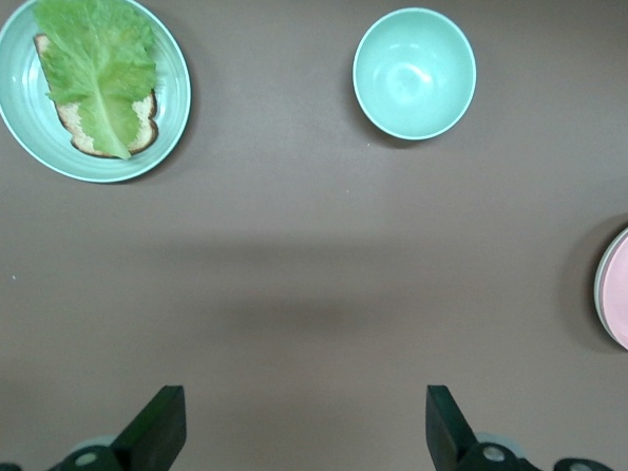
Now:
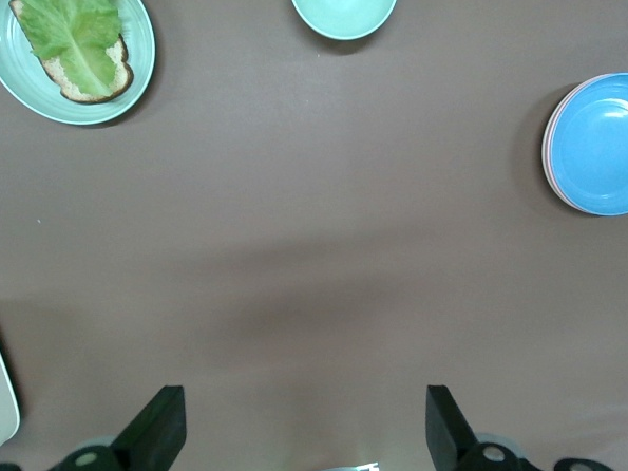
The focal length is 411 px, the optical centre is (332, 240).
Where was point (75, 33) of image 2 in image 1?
[102, 81]
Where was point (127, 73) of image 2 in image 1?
[151, 131]
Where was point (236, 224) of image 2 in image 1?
[245, 313]
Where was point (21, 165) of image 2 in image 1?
[7, 212]
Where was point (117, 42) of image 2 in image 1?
[147, 97]
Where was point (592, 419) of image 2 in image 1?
out of view
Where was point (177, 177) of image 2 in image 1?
[186, 252]
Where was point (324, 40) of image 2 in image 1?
[378, 132]
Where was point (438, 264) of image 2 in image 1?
[461, 386]
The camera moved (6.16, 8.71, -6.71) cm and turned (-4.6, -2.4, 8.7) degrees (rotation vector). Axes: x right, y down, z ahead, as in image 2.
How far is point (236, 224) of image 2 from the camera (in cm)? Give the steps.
In image 1: (245, 313)
Lens distortion: small
Corrected for the turn = (245, 313) rotated by (4.6, 2.4, -8.7) degrees = (273, 290)
Disparity in y = 290 - 224 = 66 px
Pixels from centre = 290 - 240 = 50 px
Depth = (focal length · move down - pixels from centre · move ahead) / disparity = (411 · 8.71 - 50 · (-6.71)) / 66 = (3579.81 - (-335.5)) / 66 = 3915.31 / 66 = 59.3 cm
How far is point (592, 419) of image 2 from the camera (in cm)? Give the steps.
In image 1: out of view, so can't triangulate
Estimated depth ≈ 71.8 cm
